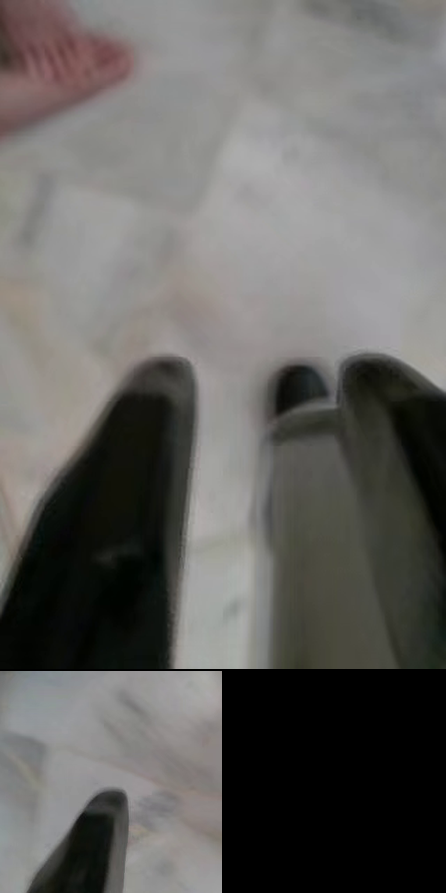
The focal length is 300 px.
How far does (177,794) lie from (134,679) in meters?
0.331

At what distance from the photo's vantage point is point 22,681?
853 mm

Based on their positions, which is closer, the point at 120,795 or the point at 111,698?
the point at 120,795

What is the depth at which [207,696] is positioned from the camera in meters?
0.779

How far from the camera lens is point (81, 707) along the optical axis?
80.6 cm

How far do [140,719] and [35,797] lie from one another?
0.321 meters

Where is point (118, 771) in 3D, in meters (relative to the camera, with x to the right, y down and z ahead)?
(0.019, -0.024, 0.737)

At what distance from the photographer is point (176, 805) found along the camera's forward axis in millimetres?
704

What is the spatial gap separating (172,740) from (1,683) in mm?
488

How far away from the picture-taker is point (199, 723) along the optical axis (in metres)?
0.766

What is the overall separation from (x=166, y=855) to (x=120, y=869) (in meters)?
0.630

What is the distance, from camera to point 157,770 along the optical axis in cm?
73.3

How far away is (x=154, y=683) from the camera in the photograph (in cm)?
79.7

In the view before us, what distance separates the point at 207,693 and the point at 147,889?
51.7 cm

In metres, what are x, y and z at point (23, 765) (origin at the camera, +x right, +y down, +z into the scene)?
(-0.210, -0.039, 0.770)

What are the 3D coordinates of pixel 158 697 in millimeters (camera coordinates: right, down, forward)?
(124, -221, 788)

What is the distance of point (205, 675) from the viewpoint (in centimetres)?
79.0

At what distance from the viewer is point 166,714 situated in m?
0.776

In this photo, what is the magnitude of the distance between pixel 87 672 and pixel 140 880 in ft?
1.811
